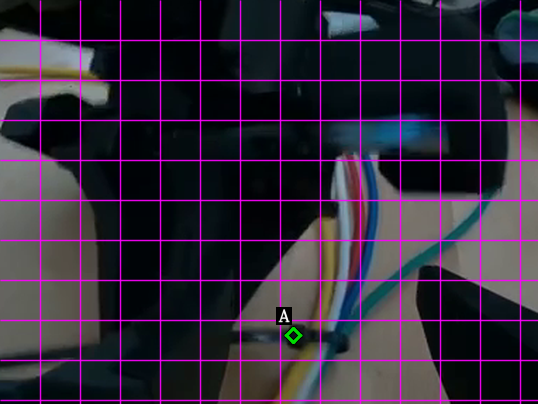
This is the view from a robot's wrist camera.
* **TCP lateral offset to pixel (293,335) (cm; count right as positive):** -0.8
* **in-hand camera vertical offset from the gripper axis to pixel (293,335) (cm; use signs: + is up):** -5.2
